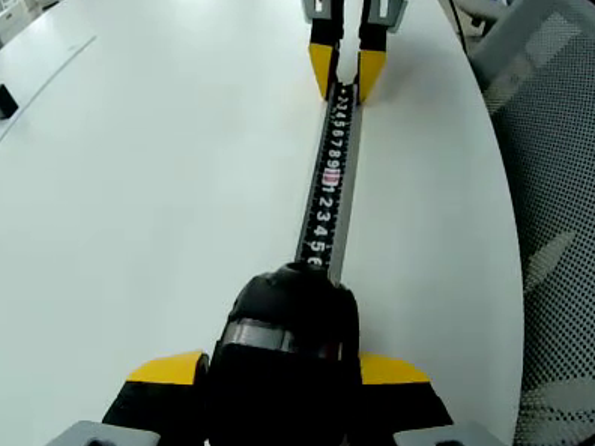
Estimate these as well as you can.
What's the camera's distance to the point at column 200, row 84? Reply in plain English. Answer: The scene depth at the point at column 200, row 84 is 11.2 inches.
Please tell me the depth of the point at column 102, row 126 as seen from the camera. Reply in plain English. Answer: The photo places the point at column 102, row 126 at a depth of 10.4 inches.
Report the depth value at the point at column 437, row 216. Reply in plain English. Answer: The point at column 437, row 216 lies at roughly 7.9 inches from the camera.
